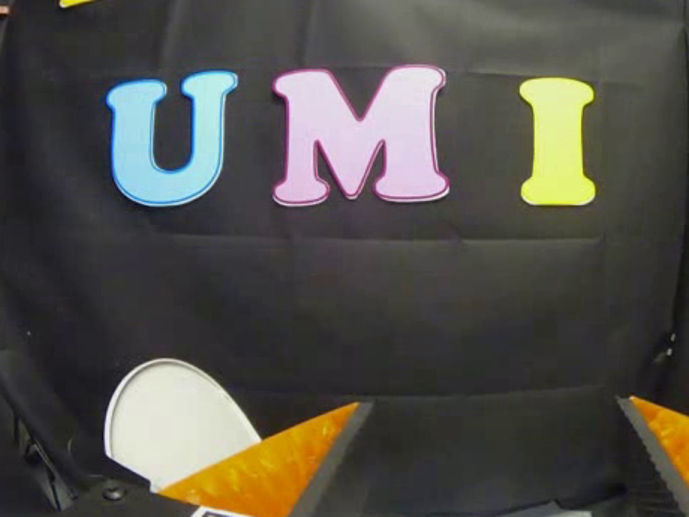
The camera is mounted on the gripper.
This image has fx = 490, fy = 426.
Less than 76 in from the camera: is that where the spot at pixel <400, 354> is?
Yes
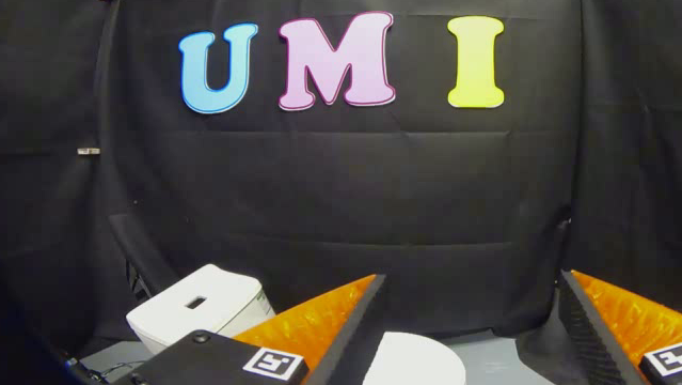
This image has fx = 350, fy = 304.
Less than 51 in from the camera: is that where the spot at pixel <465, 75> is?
Yes
